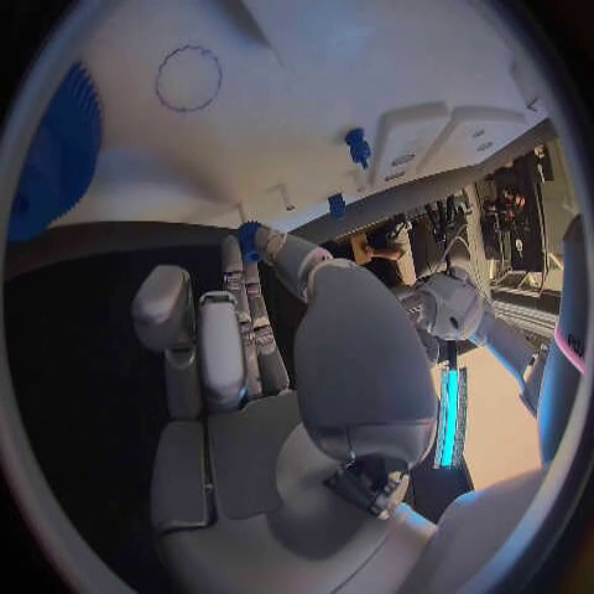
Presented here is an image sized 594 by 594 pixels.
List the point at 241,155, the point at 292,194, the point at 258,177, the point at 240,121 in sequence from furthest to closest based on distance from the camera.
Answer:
the point at 292,194
the point at 258,177
the point at 241,155
the point at 240,121

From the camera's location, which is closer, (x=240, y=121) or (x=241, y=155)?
(x=240, y=121)

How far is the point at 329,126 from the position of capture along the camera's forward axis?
8.2cm

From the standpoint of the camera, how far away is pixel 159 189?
0.07m

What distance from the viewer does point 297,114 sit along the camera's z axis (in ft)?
0.22

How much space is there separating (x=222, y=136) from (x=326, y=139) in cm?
6.8

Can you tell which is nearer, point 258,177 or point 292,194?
point 258,177

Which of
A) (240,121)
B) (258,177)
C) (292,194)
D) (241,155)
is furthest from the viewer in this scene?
(292,194)

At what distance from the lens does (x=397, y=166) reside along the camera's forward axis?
5.46 inches

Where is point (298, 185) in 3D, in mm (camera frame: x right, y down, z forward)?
(6, -84, 145)

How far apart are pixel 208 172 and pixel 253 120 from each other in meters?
0.04

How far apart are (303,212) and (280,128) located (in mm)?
152

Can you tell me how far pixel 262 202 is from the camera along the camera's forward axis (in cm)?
15.3

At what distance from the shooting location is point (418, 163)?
0.453ft

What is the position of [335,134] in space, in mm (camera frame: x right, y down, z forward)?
(29, -87, 90)

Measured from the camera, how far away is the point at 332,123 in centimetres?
7.9

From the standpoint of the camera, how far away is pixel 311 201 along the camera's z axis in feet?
0.64

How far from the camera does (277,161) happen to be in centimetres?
10.3

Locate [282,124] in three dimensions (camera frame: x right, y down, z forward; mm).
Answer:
(-5, -74, 72)

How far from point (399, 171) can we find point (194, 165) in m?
0.20

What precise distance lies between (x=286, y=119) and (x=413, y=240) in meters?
1.50

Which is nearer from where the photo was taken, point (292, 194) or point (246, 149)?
point (246, 149)

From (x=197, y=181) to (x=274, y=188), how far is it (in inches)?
2.73
